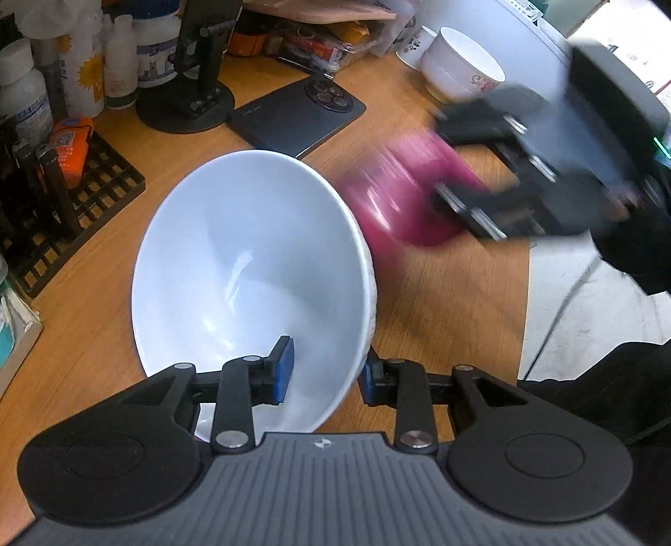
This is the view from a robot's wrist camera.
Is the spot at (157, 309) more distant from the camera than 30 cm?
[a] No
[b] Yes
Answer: [a] No
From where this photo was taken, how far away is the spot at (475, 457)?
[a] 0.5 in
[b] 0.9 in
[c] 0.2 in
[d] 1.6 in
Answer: [d] 1.6 in
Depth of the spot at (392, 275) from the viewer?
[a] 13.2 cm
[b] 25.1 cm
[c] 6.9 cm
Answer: [b] 25.1 cm
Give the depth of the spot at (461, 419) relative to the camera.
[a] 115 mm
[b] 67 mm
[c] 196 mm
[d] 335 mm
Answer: [b] 67 mm
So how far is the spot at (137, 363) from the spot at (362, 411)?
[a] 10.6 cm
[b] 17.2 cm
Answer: [b] 17.2 cm
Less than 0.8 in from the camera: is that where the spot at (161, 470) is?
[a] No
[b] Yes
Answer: [a] No
